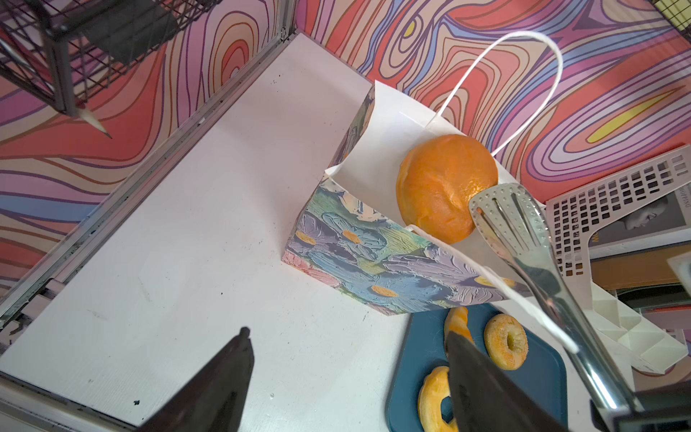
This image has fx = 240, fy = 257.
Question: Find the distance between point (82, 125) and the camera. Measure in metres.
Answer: 0.287

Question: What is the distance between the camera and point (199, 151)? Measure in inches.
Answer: 16.0

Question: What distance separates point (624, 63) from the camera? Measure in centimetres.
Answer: 44.6

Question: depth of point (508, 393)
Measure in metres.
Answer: 0.064

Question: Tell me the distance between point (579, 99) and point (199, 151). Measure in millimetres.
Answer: 761

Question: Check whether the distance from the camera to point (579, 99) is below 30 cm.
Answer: no

